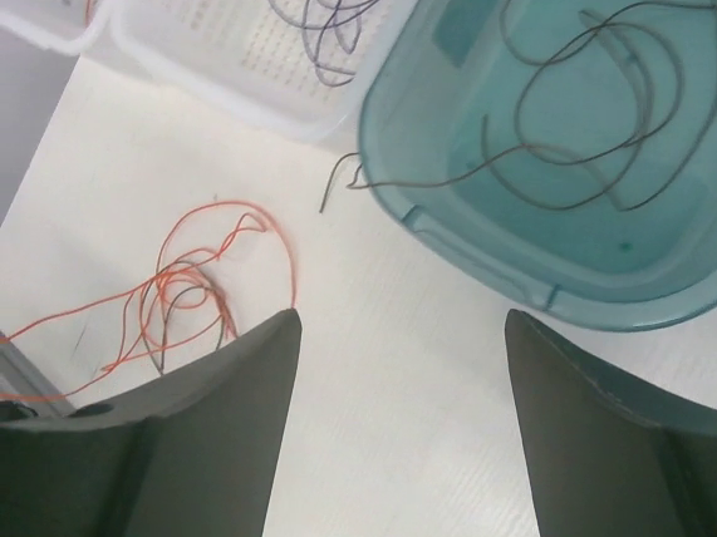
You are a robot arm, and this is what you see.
How far left/right must the TCP travel to sit in line with the teal bin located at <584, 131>?

5.2 inches right

The white basket located at <199, 24>, left of the hand or right of it?

left

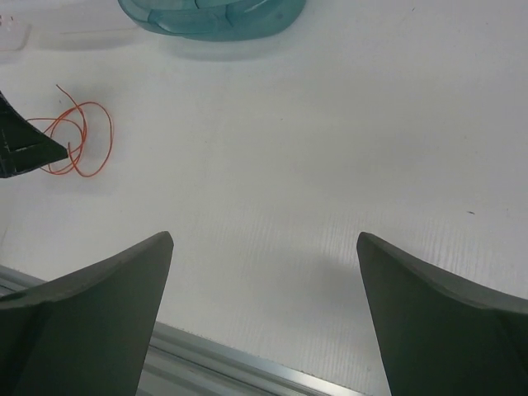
How far left/right must the TCP travel to sit in line with the teal bin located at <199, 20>?

2.7 inches left

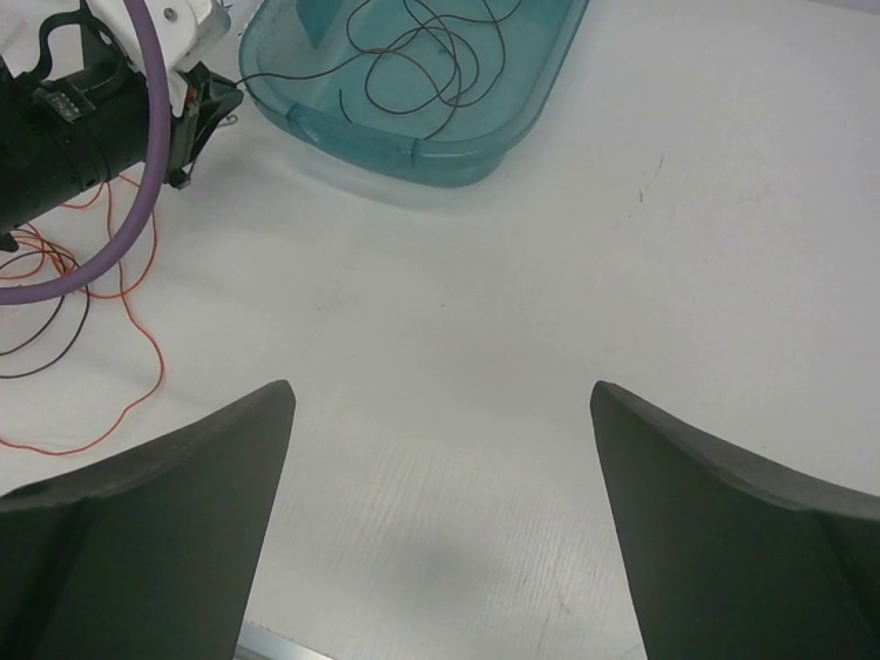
How far left/right must the TCP travel to sit in line with the teal bin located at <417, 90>?

0.9 inches left

